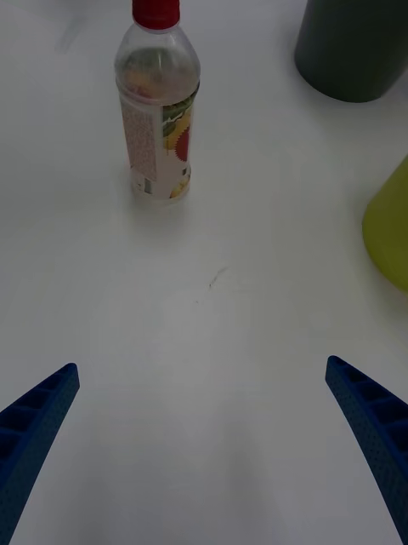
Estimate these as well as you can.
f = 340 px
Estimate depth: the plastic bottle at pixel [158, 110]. 25.9 cm
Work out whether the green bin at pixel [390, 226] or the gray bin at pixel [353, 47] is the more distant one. The gray bin
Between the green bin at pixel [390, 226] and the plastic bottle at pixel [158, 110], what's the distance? 26.3 cm
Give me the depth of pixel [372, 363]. 34.7 cm
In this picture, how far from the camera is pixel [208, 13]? 51.5 cm
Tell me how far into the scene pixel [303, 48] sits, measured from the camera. 46.5 cm
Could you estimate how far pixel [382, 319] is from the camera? 36.5 cm
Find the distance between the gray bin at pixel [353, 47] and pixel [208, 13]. 24.1 cm
